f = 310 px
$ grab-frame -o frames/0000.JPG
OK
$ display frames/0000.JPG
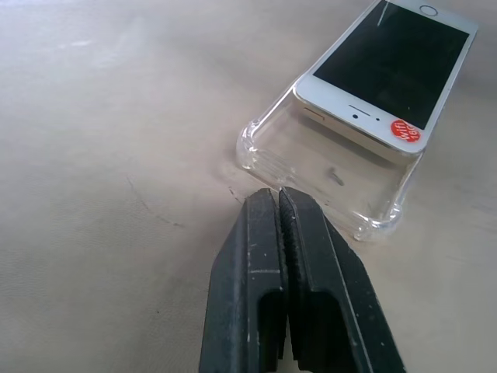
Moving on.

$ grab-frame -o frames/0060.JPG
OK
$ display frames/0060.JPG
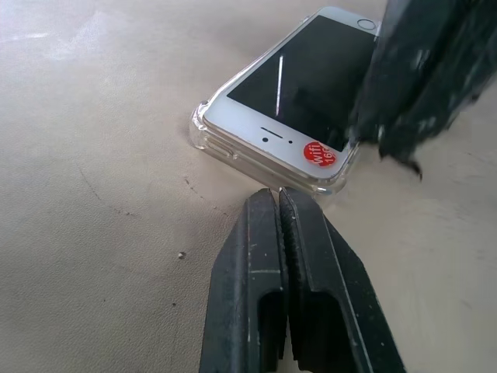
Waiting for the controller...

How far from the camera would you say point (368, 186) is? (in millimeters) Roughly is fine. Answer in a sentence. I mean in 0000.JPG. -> Seen from the camera, point (368, 186) lies at a depth of 117 mm.
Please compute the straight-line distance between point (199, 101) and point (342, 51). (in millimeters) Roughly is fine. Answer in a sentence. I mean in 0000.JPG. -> distance from point (199, 101) to point (342, 51) is roughly 67 mm
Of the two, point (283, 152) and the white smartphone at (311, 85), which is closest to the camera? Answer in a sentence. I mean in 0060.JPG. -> Checking point (283, 152) against the white smartphone at (311, 85), the one with less depth is point (283, 152).
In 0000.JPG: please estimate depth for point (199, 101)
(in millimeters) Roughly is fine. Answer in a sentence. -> Point (199, 101) has a depth from the camera of 126 mm.
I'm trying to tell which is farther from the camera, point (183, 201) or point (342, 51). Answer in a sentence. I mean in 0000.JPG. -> Of the two, point (183, 201) and point (342, 51), the farther is point (342, 51).
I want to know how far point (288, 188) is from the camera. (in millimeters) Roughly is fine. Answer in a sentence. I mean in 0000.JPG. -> Point (288, 188) sits 92 mm from the camera.
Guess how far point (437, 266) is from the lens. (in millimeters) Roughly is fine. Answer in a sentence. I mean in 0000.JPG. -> The z-distance from the camera to point (437, 266) is 101 mm.
